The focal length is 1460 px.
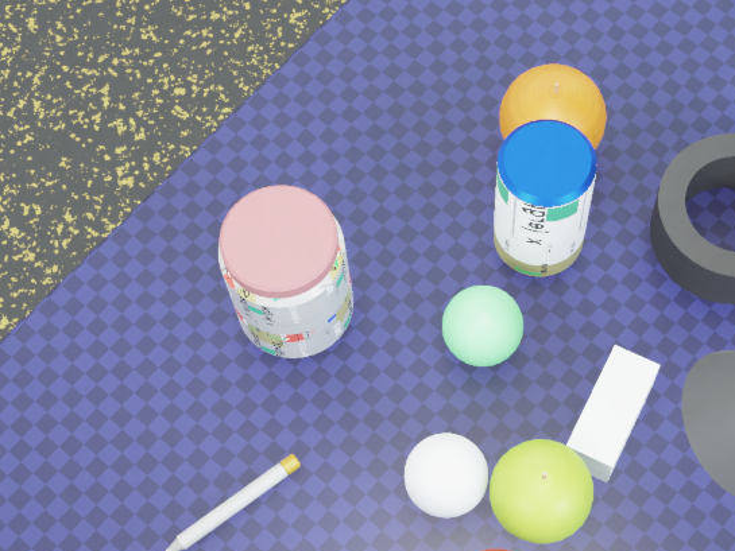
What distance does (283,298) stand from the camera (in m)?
0.954

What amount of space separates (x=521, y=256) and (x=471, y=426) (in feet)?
0.412

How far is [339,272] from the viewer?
967 mm

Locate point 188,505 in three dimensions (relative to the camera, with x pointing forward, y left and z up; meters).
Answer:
(1.007, 0.123, -0.159)

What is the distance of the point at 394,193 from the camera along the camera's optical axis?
1097 mm

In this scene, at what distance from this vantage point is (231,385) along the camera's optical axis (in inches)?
41.00

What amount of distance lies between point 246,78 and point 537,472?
1318 mm

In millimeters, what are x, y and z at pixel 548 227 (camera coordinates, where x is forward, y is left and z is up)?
(982, -122, 33)

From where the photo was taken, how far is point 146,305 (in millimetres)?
1071

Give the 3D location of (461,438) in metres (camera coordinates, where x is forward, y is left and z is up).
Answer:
(0.970, -0.063, -0.109)

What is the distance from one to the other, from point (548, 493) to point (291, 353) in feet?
0.702

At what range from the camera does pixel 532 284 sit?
106.0 centimetres

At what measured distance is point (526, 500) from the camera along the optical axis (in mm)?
934

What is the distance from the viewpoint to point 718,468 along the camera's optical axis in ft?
2.694

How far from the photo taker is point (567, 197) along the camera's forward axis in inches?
37.52
